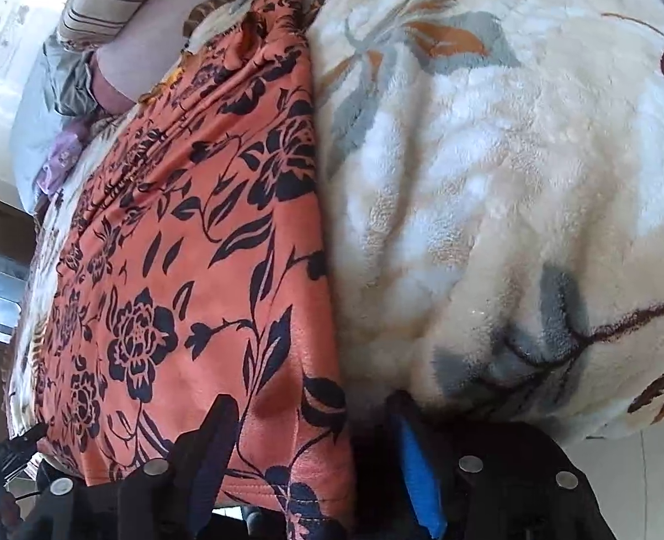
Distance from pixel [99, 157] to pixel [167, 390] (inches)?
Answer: ~27.9 inches
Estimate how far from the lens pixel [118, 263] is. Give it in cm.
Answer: ~23.2 centimeters
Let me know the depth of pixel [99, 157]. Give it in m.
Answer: ~0.605 meters
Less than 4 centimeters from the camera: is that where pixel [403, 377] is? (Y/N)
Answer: N
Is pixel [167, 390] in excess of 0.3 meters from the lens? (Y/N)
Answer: N
